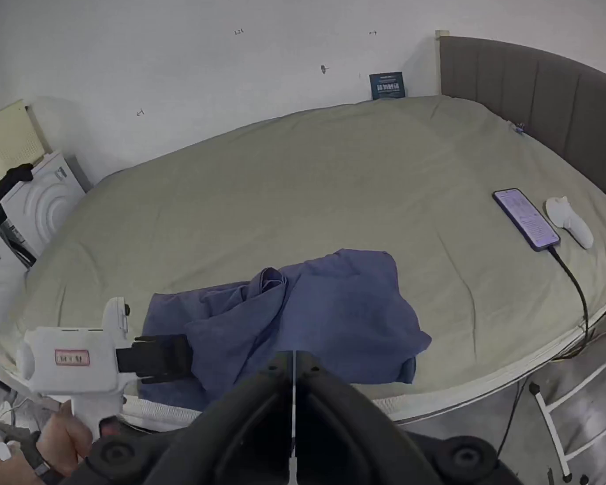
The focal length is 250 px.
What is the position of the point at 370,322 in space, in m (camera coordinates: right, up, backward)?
(0.073, -0.085, -0.254)

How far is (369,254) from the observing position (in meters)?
0.34

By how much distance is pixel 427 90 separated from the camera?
1061 millimetres

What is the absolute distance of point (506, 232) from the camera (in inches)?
13.79

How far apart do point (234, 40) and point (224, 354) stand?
1247mm

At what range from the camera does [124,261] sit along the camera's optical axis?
19.72 inches

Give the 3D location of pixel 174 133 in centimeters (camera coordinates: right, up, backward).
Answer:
(-68.8, 58.9, -115.0)

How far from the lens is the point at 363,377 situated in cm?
22.0

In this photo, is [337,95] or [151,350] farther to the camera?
[337,95]

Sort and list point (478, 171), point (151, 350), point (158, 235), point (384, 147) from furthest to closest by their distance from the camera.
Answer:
point (384, 147) → point (158, 235) → point (478, 171) → point (151, 350)

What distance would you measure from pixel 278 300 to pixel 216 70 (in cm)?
118.0

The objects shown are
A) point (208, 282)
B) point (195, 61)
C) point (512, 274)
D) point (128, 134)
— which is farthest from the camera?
point (128, 134)

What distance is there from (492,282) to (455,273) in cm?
6.1

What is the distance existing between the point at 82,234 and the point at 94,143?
2.731 ft

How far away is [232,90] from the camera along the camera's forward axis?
41.12 inches

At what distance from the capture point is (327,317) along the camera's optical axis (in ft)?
0.88

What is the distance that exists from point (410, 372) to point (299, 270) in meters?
0.19

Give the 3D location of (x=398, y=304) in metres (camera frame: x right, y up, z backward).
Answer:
(0.110, -0.070, -0.270)

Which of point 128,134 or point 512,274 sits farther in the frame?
point 128,134

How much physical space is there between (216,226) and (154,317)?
0.24 meters

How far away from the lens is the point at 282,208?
1.687 feet

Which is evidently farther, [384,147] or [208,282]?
[384,147]

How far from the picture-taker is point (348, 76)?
1.03 m
